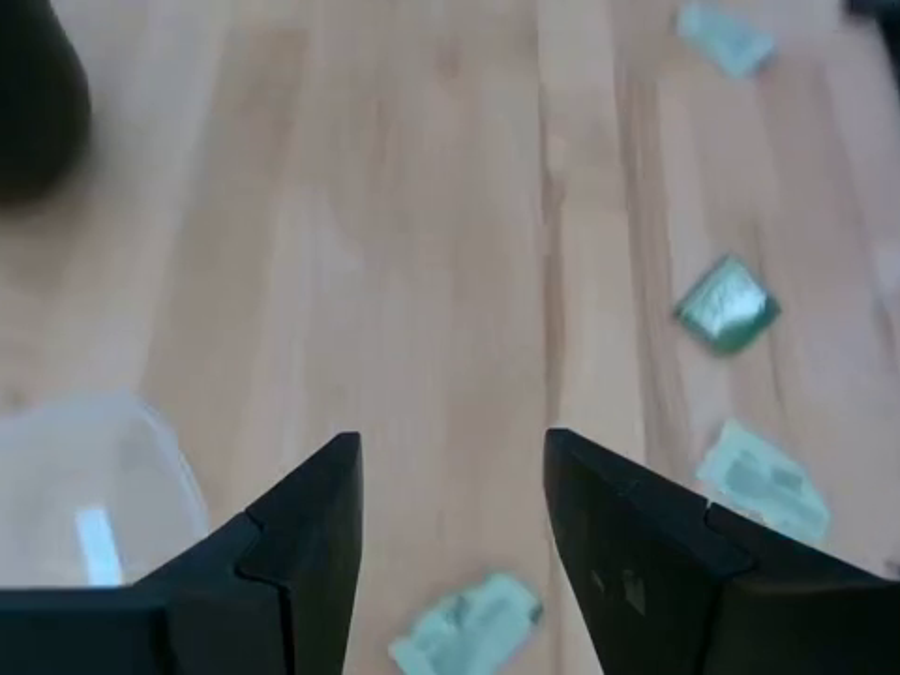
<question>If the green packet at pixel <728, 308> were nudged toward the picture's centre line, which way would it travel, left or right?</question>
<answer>Left.</answer>
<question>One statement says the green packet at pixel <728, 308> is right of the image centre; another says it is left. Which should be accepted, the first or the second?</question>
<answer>The first.</answer>
